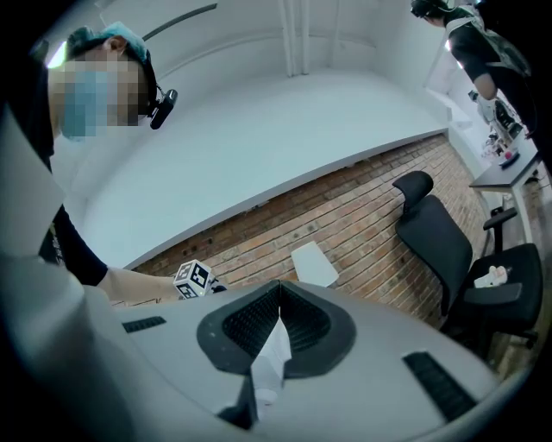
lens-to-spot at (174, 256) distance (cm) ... 67.6
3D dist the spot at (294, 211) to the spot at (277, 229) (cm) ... 13.1
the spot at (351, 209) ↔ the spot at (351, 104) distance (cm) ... 91.1
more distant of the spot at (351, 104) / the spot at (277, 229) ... spot at (351, 104)
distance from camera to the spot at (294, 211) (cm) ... 69.3
